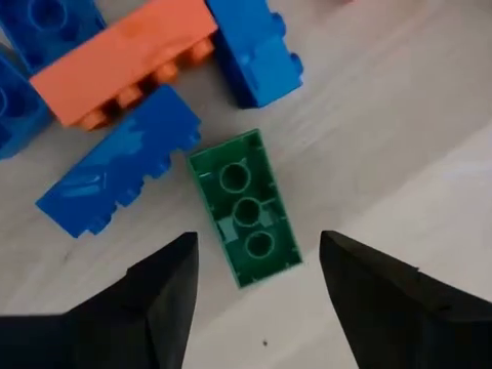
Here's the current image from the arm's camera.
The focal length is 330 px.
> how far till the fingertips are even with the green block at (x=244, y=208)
0.034 metres.
